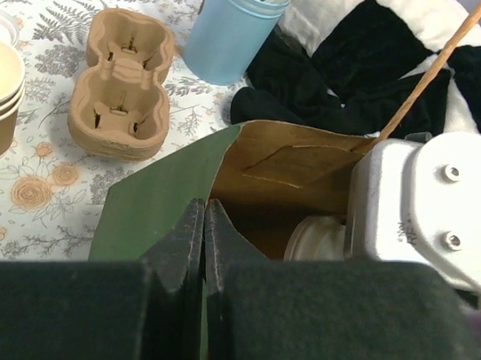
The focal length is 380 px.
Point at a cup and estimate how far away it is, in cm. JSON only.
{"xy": [237, 19], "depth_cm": 50.7}
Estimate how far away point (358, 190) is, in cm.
12.5
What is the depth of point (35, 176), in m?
0.41
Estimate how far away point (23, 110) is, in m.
0.45
